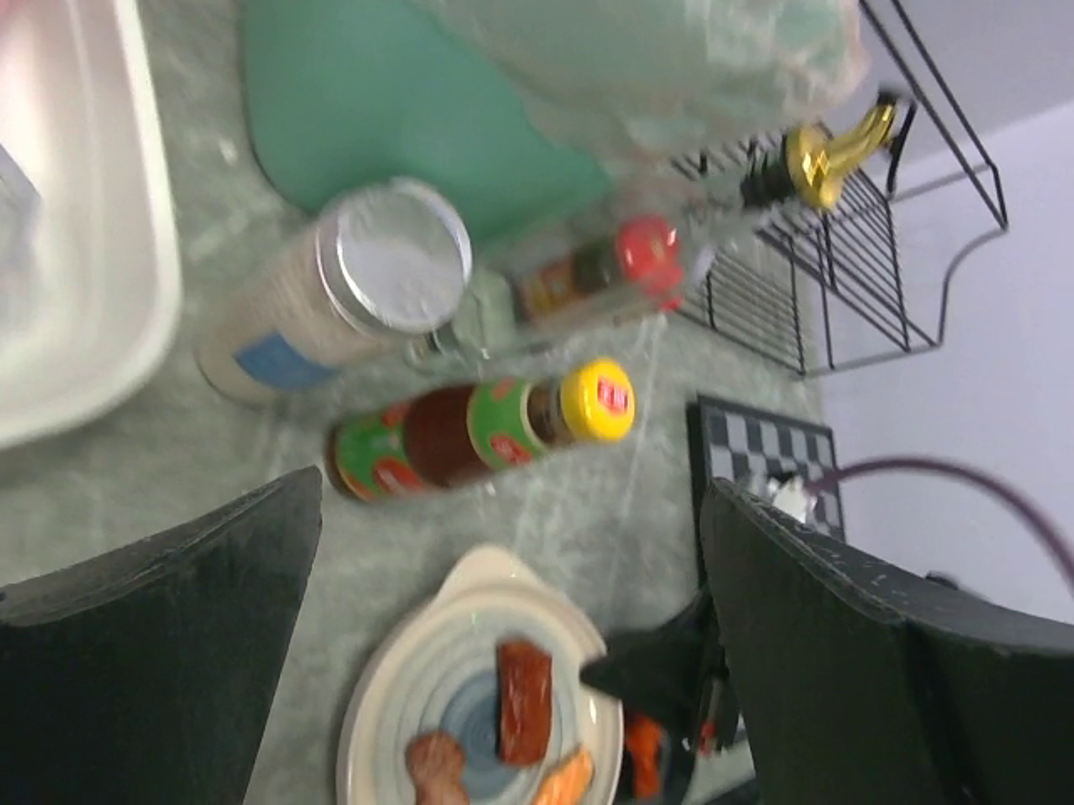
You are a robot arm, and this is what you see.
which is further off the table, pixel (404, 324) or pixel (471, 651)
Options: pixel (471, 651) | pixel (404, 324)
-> pixel (404, 324)
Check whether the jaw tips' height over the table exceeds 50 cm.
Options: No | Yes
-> No
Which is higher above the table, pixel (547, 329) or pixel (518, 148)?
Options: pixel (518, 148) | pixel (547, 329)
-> pixel (518, 148)
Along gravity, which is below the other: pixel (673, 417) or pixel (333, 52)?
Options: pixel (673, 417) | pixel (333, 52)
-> pixel (673, 417)
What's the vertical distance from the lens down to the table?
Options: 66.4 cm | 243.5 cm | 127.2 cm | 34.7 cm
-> 34.7 cm
